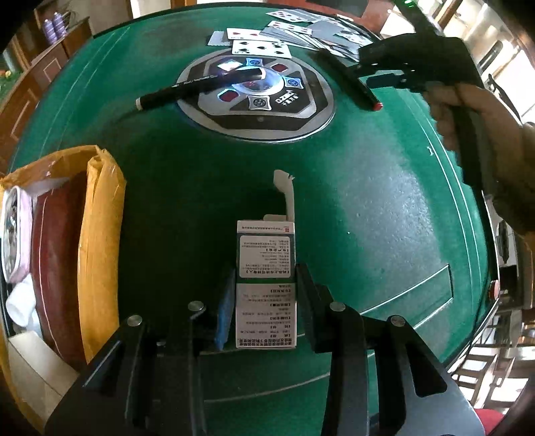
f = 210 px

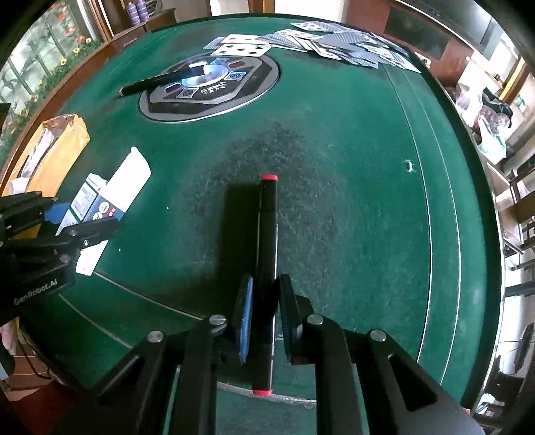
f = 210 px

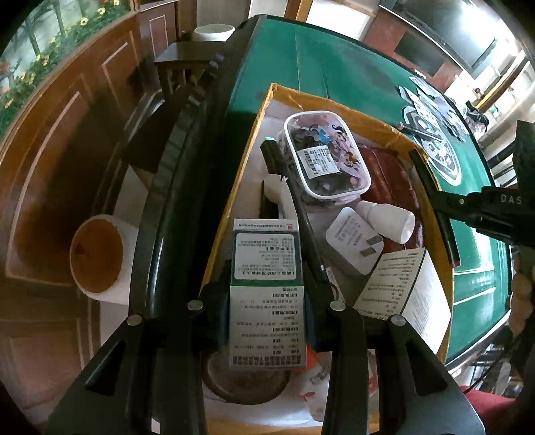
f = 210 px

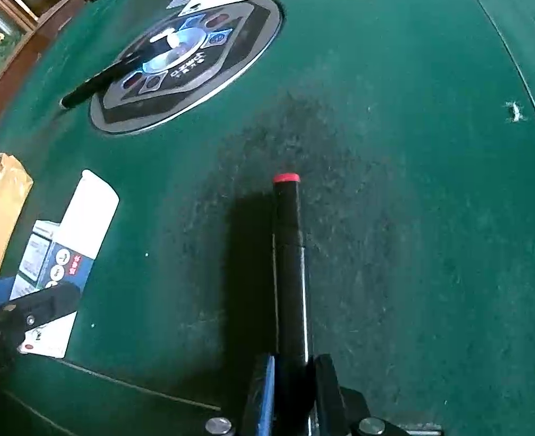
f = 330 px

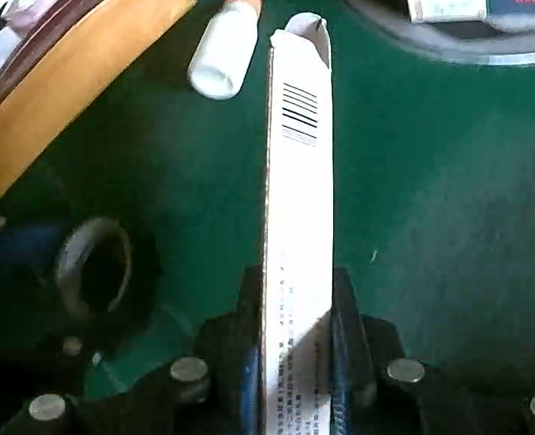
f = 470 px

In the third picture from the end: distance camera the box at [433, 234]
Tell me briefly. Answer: It's about 17.8 cm away.
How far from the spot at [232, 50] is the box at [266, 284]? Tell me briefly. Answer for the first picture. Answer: Looks like 30.4 cm.
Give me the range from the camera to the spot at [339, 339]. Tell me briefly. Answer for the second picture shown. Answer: About 6.6 cm.
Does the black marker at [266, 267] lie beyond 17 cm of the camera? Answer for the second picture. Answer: No.
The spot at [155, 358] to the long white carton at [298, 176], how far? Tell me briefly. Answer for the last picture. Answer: It comes to 13.2 cm.
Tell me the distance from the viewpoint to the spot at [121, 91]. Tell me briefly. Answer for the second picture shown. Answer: Somewhere near 20.2 cm.
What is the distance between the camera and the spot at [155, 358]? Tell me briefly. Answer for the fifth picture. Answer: About 19.9 cm.
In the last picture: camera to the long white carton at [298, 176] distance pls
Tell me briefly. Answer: 10.5 cm from the camera.
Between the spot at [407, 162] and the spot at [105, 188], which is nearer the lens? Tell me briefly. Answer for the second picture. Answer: Should be the spot at [105, 188].
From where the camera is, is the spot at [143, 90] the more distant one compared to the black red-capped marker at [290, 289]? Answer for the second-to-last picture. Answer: Yes.
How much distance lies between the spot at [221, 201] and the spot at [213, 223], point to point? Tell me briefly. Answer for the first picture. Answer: About 1.9 cm apart.
